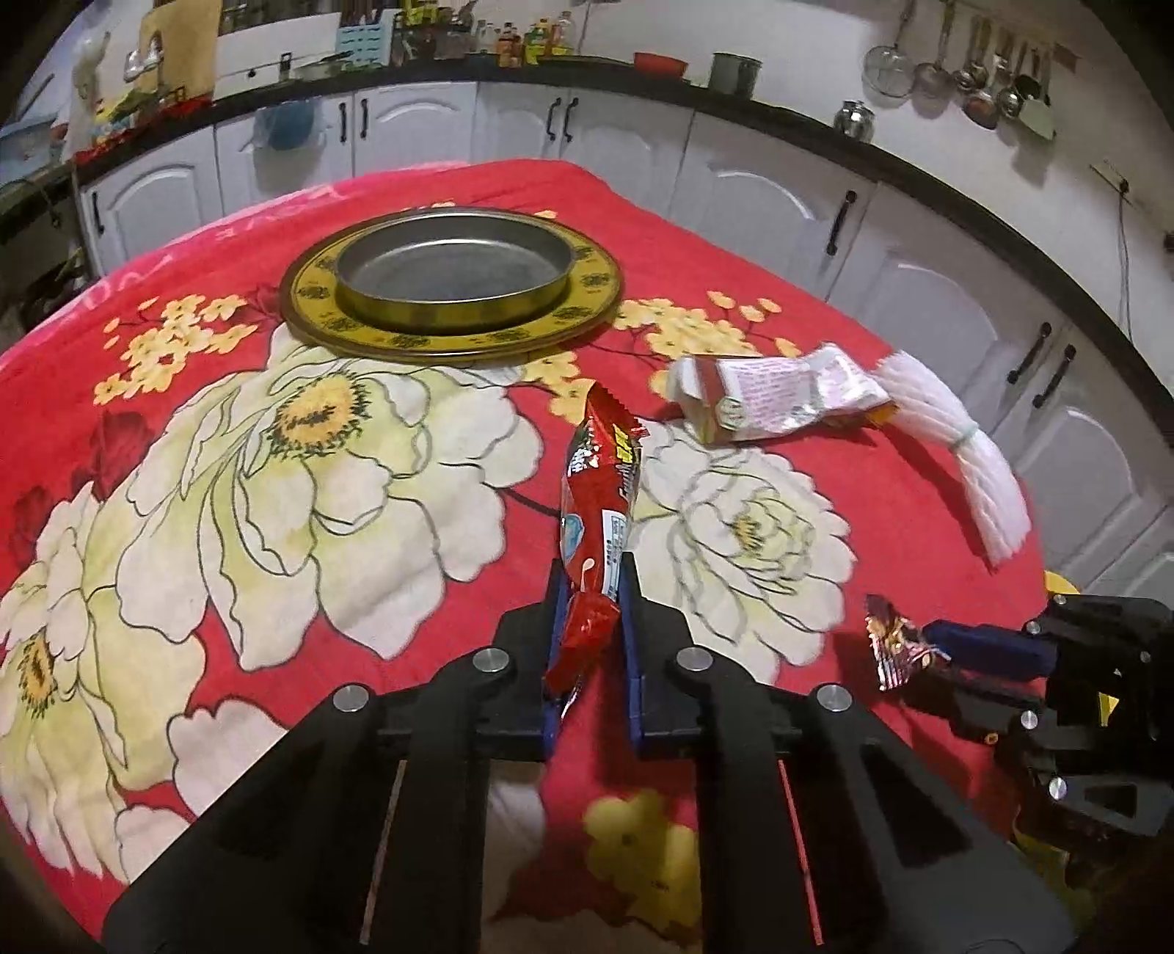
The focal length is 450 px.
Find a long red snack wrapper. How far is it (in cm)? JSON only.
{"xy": [601, 478], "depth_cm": 12.7}
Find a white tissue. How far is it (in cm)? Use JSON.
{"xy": [931, 412], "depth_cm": 19.4}
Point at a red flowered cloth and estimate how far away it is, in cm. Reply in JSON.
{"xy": [238, 521], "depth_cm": 10.8}
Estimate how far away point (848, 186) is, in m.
0.55
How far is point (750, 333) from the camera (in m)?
0.25
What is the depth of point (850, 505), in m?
0.18
